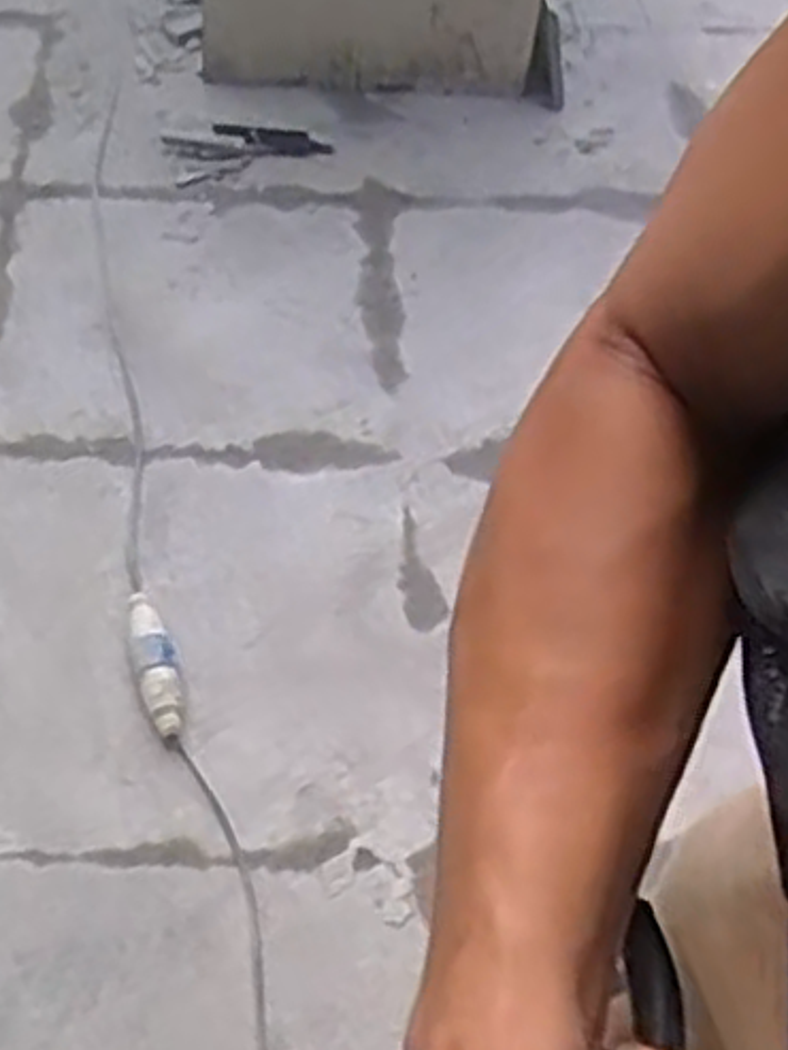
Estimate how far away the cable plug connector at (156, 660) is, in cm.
157.1
